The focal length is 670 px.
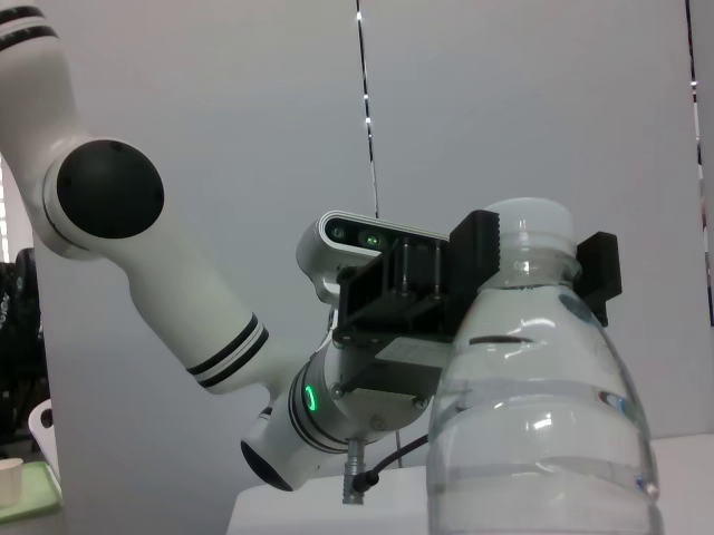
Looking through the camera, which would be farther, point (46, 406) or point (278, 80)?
point (46, 406)

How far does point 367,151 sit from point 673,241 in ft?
1.276

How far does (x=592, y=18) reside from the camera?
0.810 meters

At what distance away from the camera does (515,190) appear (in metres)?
0.818

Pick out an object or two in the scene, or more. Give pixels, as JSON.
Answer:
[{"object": "cap", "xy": [534, 223]}]

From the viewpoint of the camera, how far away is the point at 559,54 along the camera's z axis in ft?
2.661

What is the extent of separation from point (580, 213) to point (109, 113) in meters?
0.569

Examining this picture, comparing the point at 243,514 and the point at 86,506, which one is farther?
the point at 86,506

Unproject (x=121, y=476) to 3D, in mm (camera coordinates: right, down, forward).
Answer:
(-287, 244, 804)

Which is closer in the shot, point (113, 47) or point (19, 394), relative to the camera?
point (113, 47)

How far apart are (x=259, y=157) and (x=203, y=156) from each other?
2.55 inches

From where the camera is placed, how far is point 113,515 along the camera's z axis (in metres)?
0.807

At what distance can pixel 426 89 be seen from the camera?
2.642 feet

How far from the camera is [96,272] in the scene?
0.785 meters

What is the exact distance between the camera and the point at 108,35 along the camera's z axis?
0.781 metres

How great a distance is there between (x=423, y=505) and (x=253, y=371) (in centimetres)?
30.6

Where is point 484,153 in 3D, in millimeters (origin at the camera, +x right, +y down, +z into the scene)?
(145, -140, 813)

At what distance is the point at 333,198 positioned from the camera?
0.806 m
